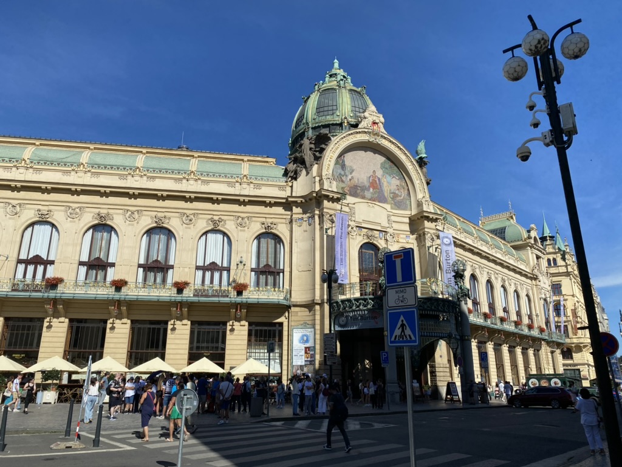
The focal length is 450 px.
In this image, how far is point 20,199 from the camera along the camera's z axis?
31.1 metres

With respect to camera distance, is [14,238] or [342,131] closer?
[14,238]

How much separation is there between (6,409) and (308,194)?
24716 mm

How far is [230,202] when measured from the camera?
33688 mm

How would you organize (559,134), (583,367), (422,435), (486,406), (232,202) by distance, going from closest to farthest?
(559,134) → (422,435) → (486,406) → (232,202) → (583,367)

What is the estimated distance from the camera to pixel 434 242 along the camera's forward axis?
3806 centimetres

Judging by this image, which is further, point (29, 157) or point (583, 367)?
point (583, 367)

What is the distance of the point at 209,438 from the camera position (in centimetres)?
1366

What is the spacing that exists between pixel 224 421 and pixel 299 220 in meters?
18.2

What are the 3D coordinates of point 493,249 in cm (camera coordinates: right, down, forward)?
(2085, 177, 5184)

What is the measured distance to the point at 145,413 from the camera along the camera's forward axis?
42.8 ft

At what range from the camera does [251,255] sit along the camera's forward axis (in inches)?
1308

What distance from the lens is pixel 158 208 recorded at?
32594 mm

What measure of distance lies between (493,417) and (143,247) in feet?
79.4

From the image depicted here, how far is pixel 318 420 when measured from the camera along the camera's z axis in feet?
65.3

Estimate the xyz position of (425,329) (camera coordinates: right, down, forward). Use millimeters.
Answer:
(6910, 5810, 27391)

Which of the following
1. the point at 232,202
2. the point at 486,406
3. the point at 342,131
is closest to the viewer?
the point at 486,406

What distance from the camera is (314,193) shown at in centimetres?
3331

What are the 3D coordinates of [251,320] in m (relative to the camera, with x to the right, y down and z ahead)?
(-4.12, 6.06, 31.56)

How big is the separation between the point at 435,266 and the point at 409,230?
3569 mm

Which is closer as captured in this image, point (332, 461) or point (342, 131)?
point (332, 461)

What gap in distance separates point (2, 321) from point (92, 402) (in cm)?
1686

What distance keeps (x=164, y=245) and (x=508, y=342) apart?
1484 inches
